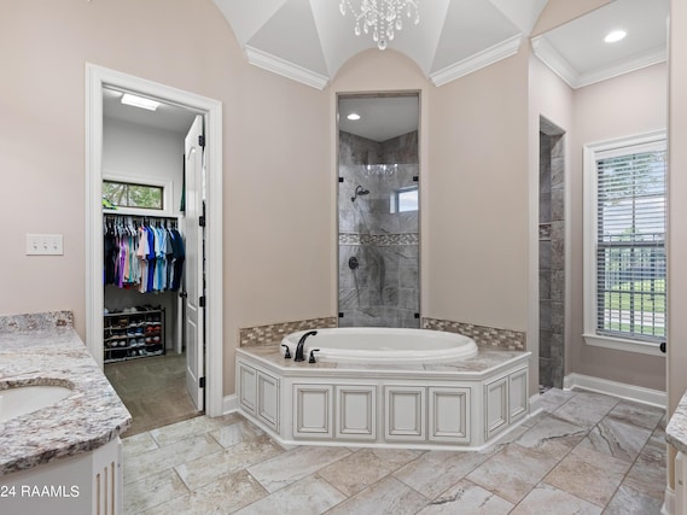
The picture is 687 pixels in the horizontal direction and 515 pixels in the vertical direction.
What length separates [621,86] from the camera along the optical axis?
3.16 m

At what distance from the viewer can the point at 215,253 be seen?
2.85 metres

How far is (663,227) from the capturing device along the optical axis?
2.93 m

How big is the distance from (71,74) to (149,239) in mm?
2446

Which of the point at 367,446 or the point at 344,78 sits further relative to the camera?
the point at 344,78

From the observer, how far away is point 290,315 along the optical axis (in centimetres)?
327

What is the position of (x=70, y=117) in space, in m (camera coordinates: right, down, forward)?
(-1.62, -0.83, 2.26)

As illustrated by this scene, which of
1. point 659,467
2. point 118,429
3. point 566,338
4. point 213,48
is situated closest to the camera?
point 118,429

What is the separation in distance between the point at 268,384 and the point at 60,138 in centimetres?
198

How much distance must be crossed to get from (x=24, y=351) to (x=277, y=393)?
1.35 metres

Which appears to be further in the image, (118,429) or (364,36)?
(364,36)

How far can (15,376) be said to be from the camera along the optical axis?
4.24 feet

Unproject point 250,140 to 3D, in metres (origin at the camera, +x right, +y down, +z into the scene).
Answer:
(-0.76, -0.96, 3.05)

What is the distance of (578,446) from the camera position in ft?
7.61

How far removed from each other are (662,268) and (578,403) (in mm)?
1319

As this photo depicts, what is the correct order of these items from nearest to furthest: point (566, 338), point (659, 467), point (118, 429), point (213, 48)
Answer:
point (118, 429) → point (659, 467) → point (213, 48) → point (566, 338)

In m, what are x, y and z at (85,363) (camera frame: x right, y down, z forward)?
(-0.97, 0.40, 1.43)

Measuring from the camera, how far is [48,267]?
7.25 feet

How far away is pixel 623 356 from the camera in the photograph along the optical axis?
316cm

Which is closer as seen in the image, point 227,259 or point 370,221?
point 227,259

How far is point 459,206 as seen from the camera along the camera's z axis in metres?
3.19

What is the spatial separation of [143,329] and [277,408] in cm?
299

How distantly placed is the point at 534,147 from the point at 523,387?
1834mm
